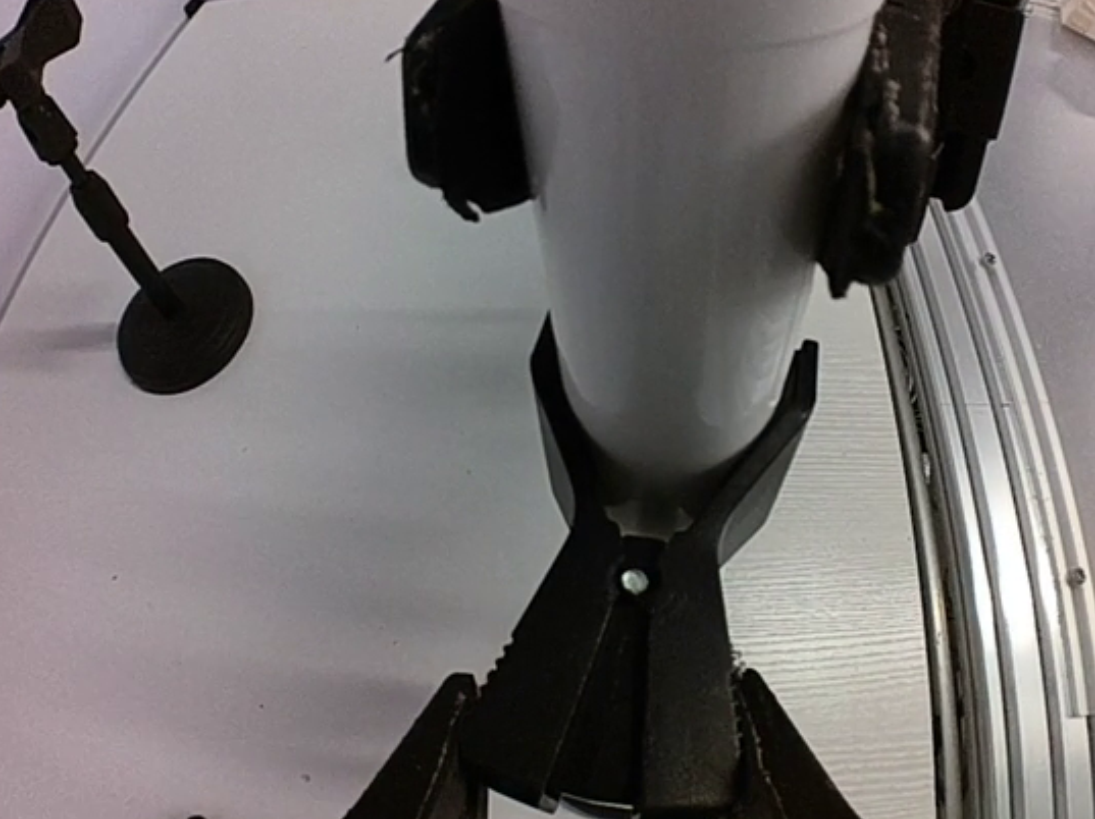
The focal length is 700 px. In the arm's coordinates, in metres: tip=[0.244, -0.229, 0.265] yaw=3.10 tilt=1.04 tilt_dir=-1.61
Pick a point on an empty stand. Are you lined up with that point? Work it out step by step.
Empty stand: pixel (174, 310)
Going straight down, the gripper lands at: (601, 707)
Gap right in the picture ~ -0.301 m
Gap up in the picture ~ 0.248 m
Picture right, in the arm's axes = (cos(yaw), sin(yaw)) = (cos(3.10), sin(3.10)) = (-0.999, 0.042)
Picture up, in the arm's axes = (-sin(yaw), cos(yaw)) = (-0.042, -0.999)
Move = gap right * picture right + gap up * picture up = -0.301 * (-0.999, 0.042) + 0.248 * (-0.042, -0.999) = (0.290, -0.260) m
Target = tip + move = (0.244, -0.229) + (0.290, -0.260) = (0.534, -0.489) m
Length of the move = sqrt(0.290**2 + (-0.260)**2) = 0.389 m
Lined up (within 0.02 m)? 0.389 >= 0.02, so no
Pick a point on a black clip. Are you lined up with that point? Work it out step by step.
Black clip: pixel (633, 626)
Going straight down, the gripper lands at: (601, 707)
Gap right in the picture ~ 0.005 m
Gap up in the picture ~ 0.009 m
Picture right, in the arm's axes = (cos(yaw), sin(yaw)) = (cos(3.10), sin(3.10)) = (-0.999, 0.042)
Picture up, in the arm's axes = (-sin(yaw), cos(yaw)) = (-0.042, -0.999)
Move = gap right * picture right + gap up * picture up = 0.005 * (-0.999, 0.042) + 0.009 * (-0.042, -0.999) = (-0.005, -0.009) m
Target = tip + move = (0.244, -0.229) + (-0.005, -0.009) = (0.239, -0.238) m
Length of the move = sqrt((-0.005)**2 + (-0.009)**2) = 0.010 m
Lined up (within 0.02 m)? 0.010 < 0.02, so yes
